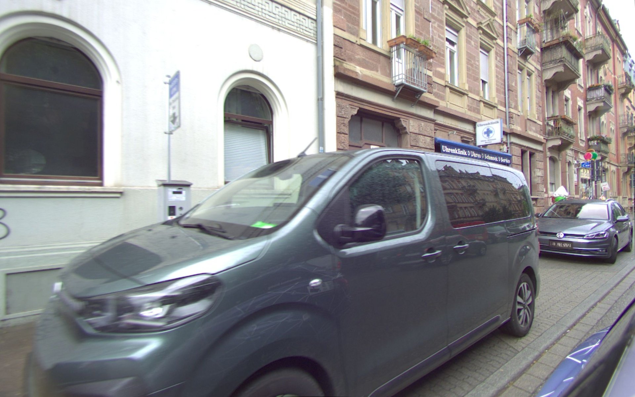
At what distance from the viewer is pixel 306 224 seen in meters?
3.74

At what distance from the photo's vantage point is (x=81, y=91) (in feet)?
15.2

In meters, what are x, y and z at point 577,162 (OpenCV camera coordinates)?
(16.26, -1.92, 20.18)

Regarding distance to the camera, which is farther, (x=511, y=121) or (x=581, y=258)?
(x=511, y=121)

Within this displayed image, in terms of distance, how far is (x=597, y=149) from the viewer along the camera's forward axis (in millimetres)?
22581

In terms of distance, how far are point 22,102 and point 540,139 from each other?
1924 centimetres

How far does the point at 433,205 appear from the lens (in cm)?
252

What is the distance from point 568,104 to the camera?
20.1m

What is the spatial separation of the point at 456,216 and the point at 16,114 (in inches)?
323

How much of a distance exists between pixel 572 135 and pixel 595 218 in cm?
1263

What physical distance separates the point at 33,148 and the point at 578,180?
2599 cm

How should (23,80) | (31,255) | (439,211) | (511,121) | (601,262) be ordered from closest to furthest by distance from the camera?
(439,211) < (31,255) < (23,80) < (601,262) < (511,121)

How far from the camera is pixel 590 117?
22791 mm

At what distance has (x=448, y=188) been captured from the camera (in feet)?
8.52

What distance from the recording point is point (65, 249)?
4.17 m

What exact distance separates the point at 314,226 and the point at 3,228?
3639 mm

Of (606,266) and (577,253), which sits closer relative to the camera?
(606,266)

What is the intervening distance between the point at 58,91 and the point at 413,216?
494cm

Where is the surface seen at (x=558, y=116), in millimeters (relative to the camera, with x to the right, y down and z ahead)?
(12334, -3776, 16520)

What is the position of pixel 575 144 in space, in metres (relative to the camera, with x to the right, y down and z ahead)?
(15.72, -2.93, 19.67)

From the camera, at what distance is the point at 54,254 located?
415cm

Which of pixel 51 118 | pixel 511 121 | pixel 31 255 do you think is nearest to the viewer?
pixel 31 255

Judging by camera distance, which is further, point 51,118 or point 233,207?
point 51,118
